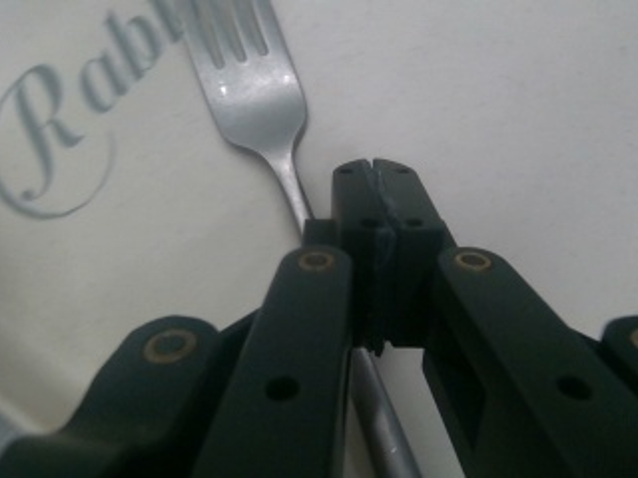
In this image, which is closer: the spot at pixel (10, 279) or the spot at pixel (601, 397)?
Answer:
the spot at pixel (601, 397)
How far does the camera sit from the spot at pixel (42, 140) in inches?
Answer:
4.3 in
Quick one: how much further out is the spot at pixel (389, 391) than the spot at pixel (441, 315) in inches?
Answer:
1.3 in
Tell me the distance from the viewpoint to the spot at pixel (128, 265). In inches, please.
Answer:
4.3 in
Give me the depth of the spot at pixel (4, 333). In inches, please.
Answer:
4.1 in
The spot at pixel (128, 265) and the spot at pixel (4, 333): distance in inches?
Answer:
1.2 in
